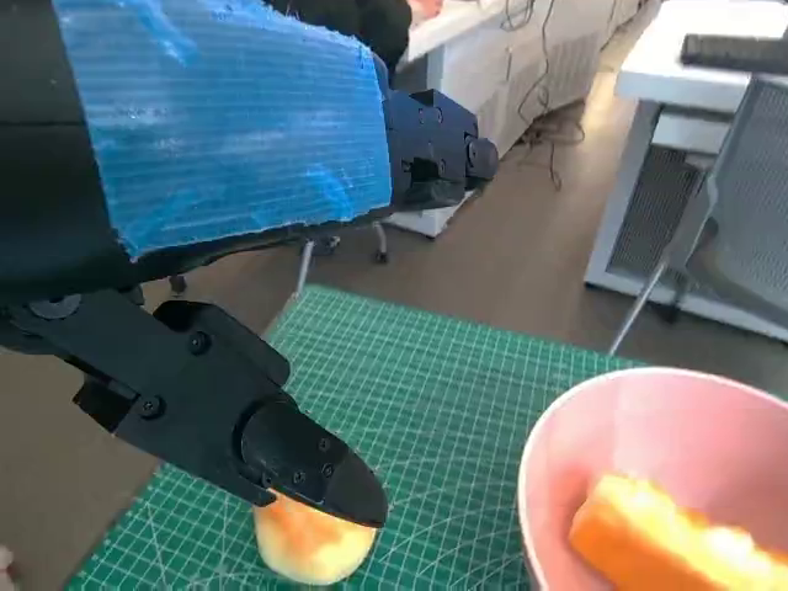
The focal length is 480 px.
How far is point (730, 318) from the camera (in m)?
1.428
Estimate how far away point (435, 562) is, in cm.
29.7
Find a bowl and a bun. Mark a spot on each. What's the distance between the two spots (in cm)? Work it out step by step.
Bowl: at (642, 414), depth ≈ 30.7 cm
Bun: at (313, 548), depth ≈ 26.4 cm
Offset in the image plane ≈ 21.3 cm
Depth offset = 30.7 - 26.4 = 4.3 cm
Straight-line distance = √(offset in the image plane² + depth offset²) = √(21.3² + 4.3²) = 21.7 cm
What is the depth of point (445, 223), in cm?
185.5
